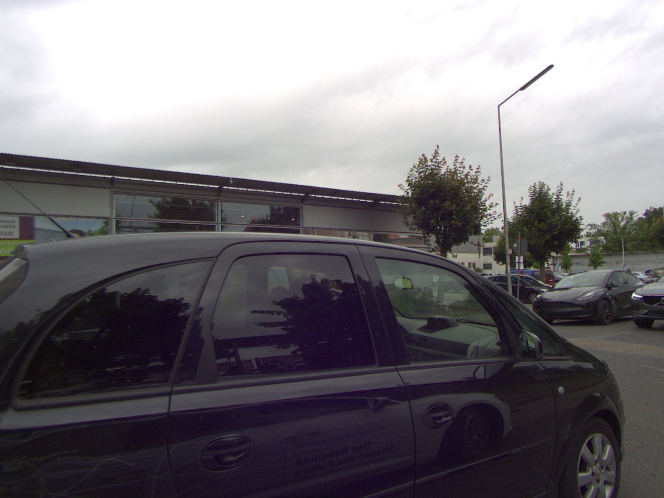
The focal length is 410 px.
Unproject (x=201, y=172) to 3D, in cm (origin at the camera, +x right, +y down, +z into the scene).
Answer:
(-478, -270, 1481)

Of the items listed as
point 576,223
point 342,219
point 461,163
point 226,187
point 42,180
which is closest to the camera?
point 42,180

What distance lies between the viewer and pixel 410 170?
1708 centimetres

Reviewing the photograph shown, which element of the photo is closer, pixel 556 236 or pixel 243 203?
pixel 243 203

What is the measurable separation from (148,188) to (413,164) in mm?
10670

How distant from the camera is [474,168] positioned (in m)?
17.4

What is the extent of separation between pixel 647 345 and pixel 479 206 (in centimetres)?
959

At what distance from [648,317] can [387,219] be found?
1143 cm

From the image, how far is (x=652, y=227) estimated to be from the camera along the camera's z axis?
34.0m

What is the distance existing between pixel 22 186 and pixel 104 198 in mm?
2337

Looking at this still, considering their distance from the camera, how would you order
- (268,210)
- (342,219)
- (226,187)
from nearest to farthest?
(226,187), (342,219), (268,210)

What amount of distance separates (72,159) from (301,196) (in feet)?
28.2

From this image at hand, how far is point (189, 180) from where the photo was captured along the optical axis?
50.1 feet

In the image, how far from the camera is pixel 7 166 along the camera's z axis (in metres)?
12.4

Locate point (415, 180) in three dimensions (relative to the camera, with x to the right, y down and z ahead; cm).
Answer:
(360, -286, 1782)

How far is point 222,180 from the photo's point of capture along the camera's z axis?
15252 mm

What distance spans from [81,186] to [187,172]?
3493 mm

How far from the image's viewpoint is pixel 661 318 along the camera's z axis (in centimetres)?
1193

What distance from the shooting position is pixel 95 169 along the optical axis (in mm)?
13640

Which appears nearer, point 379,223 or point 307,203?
point 307,203

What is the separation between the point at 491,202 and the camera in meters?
17.3

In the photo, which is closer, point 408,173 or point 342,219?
point 408,173

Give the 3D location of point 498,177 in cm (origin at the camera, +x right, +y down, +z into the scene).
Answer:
(693, -284, 1721)
